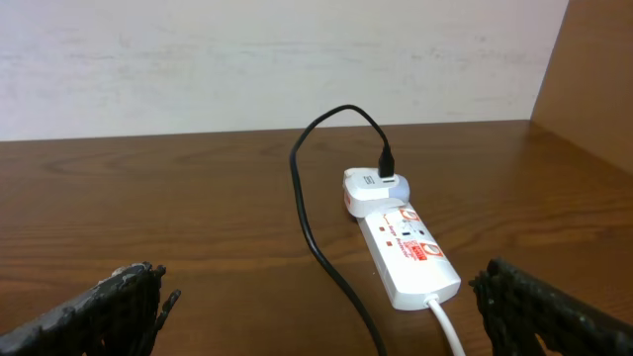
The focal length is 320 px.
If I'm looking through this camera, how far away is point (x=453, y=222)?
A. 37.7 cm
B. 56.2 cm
A.
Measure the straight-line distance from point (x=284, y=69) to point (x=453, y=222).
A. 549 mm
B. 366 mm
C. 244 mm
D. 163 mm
B.
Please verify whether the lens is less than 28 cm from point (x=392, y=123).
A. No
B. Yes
A.
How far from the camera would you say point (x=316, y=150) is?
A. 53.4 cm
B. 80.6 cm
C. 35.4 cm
A.
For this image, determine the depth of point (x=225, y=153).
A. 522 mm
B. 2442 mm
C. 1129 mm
A.
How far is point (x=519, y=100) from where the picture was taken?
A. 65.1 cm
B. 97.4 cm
A.
